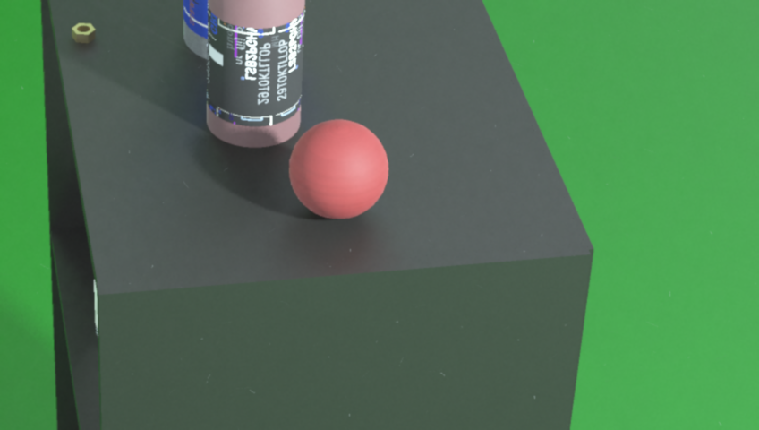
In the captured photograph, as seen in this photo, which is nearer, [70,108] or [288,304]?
[288,304]

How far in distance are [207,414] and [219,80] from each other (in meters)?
0.198

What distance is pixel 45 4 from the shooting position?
161.2 cm

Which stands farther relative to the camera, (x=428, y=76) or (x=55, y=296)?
(x=55, y=296)

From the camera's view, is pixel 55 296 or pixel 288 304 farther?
pixel 55 296

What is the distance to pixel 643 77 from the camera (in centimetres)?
284.6

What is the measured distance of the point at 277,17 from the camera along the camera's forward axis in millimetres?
1353

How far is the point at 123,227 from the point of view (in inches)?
52.43

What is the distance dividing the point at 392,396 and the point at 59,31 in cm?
33.3

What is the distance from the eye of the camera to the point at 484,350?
1.361 m

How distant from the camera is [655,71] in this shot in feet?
9.379

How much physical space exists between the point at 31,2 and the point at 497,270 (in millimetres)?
1688

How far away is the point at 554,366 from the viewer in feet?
4.525

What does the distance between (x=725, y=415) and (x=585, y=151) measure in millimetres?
468

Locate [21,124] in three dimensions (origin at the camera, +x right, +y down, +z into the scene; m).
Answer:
(-0.411, -0.103, 2.694)

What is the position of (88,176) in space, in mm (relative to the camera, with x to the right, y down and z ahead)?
(-170, -22, 1369)

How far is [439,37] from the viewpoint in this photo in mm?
1514
